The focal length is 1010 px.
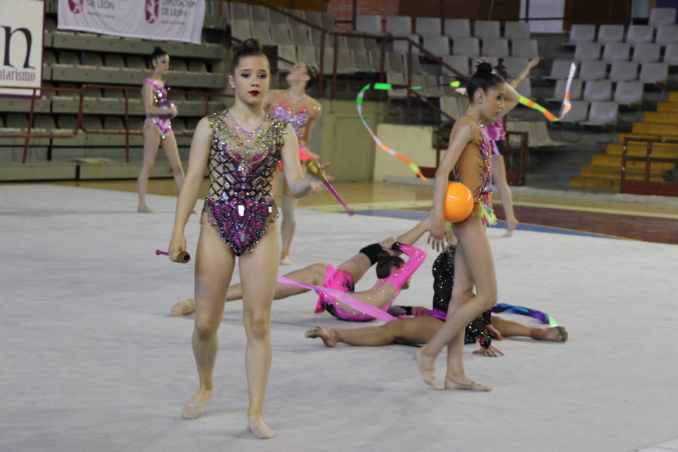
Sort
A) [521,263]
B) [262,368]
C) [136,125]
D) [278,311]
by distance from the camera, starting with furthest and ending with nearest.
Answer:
[136,125]
[521,263]
[278,311]
[262,368]

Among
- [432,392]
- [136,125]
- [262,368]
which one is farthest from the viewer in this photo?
[136,125]

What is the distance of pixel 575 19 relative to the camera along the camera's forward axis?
826 inches

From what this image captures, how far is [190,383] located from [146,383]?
19 cm

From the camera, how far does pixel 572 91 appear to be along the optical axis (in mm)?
18438

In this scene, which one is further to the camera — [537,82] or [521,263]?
[537,82]

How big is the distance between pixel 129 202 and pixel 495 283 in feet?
28.2

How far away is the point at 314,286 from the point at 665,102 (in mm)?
14172

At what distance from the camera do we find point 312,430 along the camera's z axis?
380 centimetres

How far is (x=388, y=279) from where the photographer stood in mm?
5637

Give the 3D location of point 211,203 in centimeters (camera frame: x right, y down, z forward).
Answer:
(-49, -9, 387)

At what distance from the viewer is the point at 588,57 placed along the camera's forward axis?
18969 mm

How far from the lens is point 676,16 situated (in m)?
20.0

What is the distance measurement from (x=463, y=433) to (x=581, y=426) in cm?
50

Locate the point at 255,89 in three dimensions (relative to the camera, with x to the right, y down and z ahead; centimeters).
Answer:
(-32, -53, 388)

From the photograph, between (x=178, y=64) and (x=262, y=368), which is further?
(x=178, y=64)

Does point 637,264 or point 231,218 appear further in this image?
point 637,264

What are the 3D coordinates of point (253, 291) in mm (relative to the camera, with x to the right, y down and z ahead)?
(-318, 242, 3756)

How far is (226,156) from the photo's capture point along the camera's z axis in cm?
386

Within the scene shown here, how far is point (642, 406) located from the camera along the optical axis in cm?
430

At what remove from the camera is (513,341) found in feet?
18.3

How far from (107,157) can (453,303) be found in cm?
1381

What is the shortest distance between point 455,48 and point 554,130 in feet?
8.75
